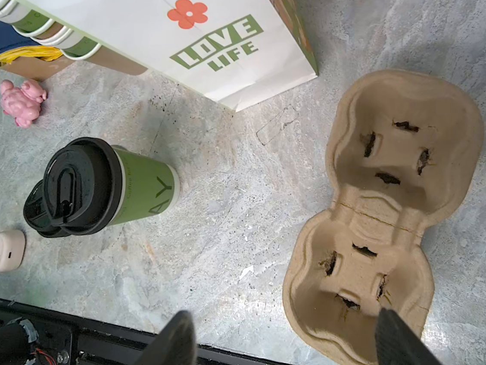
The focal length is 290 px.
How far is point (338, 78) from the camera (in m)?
0.322
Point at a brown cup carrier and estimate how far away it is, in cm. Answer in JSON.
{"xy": [408, 129], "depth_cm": 26.0}
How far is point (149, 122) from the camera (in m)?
0.403
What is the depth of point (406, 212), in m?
0.218
